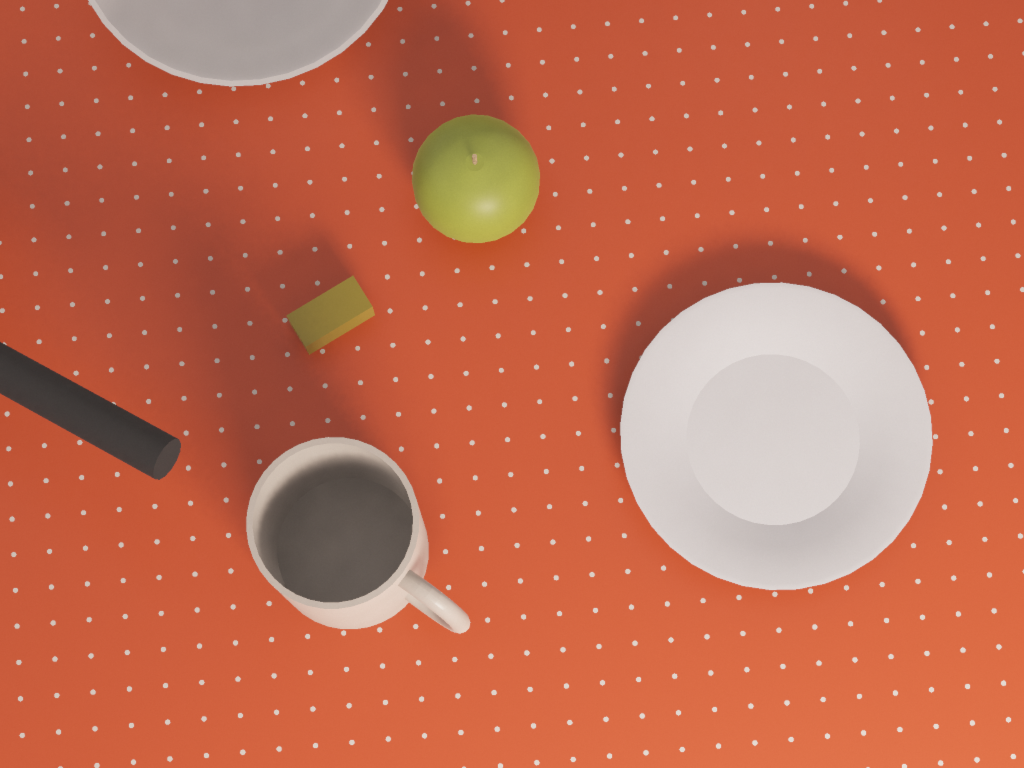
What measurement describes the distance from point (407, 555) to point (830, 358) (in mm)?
267

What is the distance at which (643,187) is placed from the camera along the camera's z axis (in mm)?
1196

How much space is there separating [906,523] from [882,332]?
10.0 centimetres

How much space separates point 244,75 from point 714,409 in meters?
0.303

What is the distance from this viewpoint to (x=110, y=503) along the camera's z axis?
3.817 ft

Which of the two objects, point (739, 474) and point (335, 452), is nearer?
point (335, 452)

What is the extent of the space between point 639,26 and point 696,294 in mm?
152

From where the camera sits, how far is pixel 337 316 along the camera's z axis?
116.2 centimetres

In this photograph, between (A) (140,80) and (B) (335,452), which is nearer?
(B) (335,452)

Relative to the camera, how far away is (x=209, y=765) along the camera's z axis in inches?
44.79

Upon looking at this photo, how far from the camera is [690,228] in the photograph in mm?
1191

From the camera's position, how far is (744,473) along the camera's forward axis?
3.811ft

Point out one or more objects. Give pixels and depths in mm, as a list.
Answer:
- plate [776, 436]: 1165 mm

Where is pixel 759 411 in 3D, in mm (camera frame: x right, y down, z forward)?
(130, 14, 1168)

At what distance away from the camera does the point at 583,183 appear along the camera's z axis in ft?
3.924

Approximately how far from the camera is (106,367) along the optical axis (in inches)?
46.36

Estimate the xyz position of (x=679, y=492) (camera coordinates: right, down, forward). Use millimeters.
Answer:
(87, 56, 1154)
